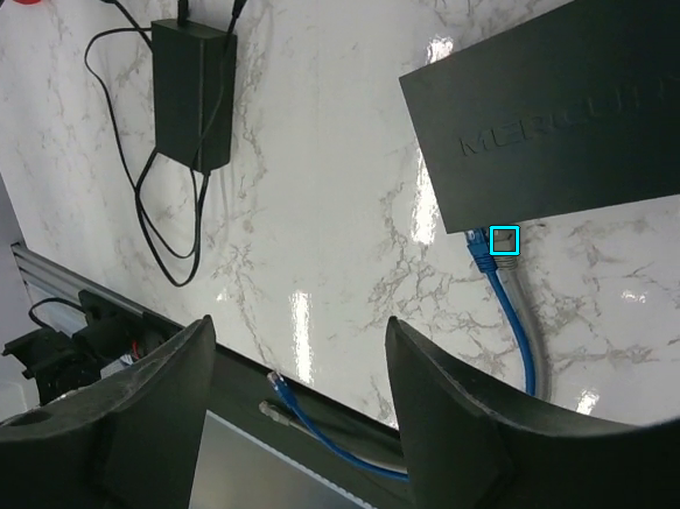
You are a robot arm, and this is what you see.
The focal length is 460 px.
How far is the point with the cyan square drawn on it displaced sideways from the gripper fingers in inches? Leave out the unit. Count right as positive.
4.9
